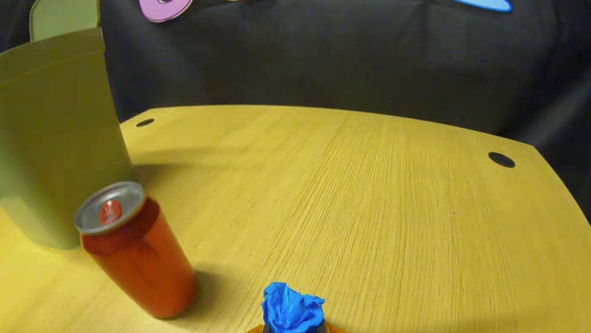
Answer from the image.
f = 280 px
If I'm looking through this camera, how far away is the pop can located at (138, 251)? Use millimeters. Its depth is about 142 mm.
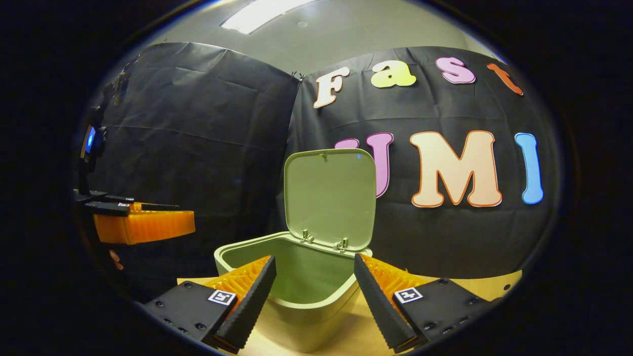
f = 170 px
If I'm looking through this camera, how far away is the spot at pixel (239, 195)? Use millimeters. Its depth is about 829 mm.
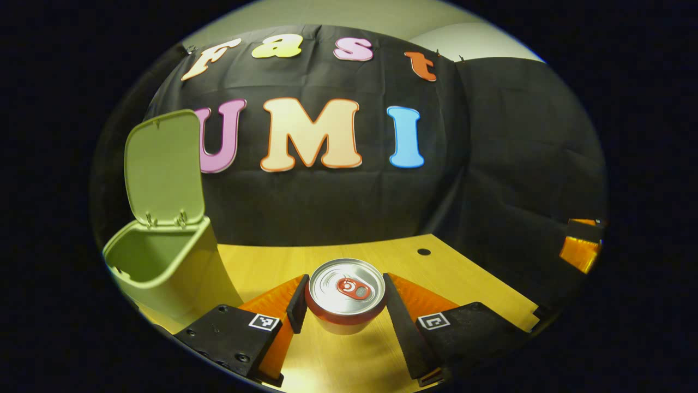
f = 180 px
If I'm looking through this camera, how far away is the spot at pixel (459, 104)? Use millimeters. Its depth is about 626 mm.
